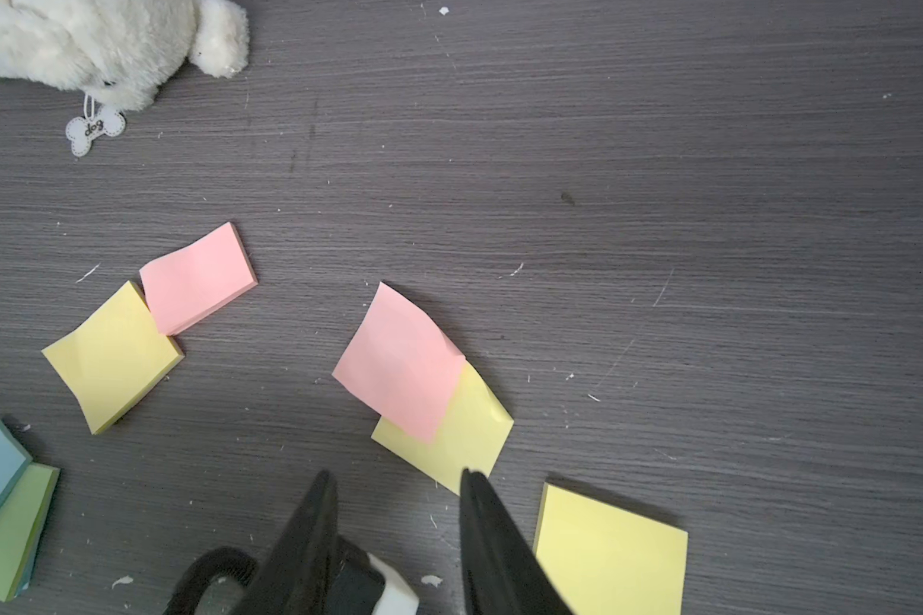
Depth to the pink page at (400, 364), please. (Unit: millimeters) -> 260
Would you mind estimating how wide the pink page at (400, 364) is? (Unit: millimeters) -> 75
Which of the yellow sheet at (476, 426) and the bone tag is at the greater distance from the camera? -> bone tag
